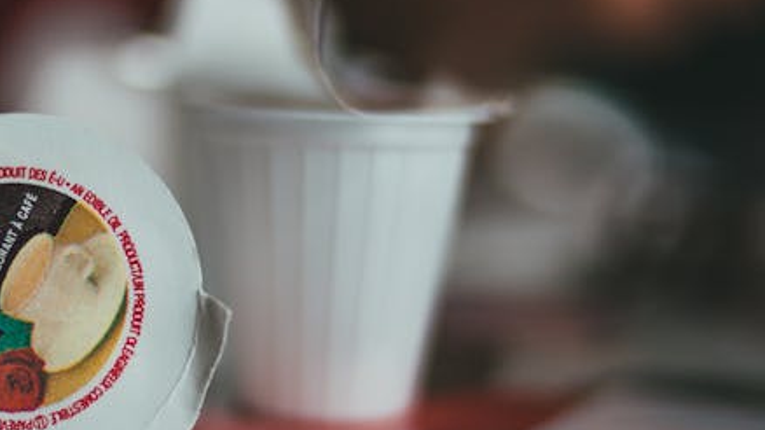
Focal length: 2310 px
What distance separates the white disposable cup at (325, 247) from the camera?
about 11.6 inches
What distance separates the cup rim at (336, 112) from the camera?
about 11.4 inches
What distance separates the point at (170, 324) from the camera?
about 10.3 inches
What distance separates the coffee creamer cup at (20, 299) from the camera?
about 10.3 inches
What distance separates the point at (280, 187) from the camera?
about 11.6 inches
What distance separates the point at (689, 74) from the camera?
about 24.0 inches
